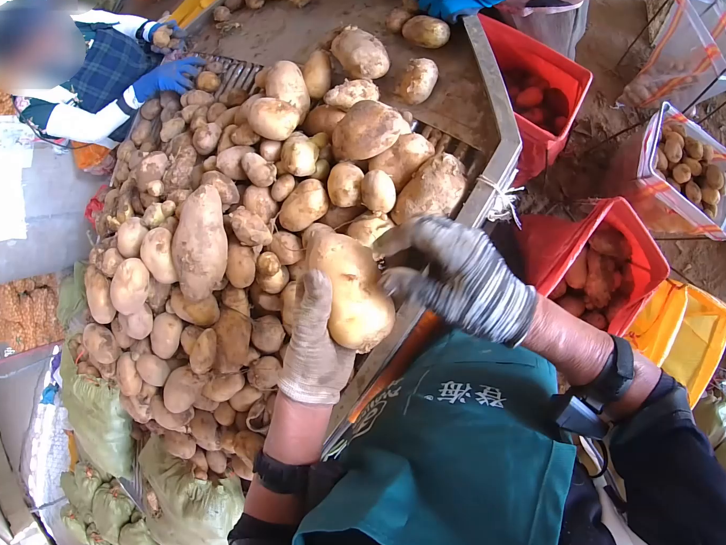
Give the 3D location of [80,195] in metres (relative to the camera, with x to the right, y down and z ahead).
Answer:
(-2.065, -0.593, 1.670)

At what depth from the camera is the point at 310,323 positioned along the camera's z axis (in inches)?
10.40

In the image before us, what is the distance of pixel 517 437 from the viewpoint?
0.681ft

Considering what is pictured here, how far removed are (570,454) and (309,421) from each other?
23.3cm

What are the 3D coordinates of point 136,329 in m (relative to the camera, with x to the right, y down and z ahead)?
(-0.370, 0.088, 0.435)

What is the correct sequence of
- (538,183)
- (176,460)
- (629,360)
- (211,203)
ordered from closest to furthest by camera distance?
(629,360) < (211,203) < (176,460) < (538,183)

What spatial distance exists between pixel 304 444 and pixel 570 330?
26.7cm

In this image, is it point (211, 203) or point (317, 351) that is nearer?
point (317, 351)

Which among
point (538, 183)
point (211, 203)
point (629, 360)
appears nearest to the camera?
point (629, 360)

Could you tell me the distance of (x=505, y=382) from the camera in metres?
0.314

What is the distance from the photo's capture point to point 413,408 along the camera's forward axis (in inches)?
11.65

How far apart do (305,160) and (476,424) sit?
38.8 centimetres

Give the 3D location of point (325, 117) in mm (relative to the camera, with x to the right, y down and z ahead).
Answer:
(-59, -243, 470)

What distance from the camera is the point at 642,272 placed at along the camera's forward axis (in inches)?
21.66

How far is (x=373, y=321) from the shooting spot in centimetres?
27.6

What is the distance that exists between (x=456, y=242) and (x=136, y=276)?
43.7 centimetres

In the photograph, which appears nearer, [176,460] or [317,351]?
[317,351]

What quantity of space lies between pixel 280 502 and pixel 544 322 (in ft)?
0.994

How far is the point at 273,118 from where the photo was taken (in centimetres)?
41.5

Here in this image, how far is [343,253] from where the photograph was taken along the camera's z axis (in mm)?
285

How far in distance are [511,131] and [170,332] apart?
1.996 feet

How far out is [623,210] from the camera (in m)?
0.438
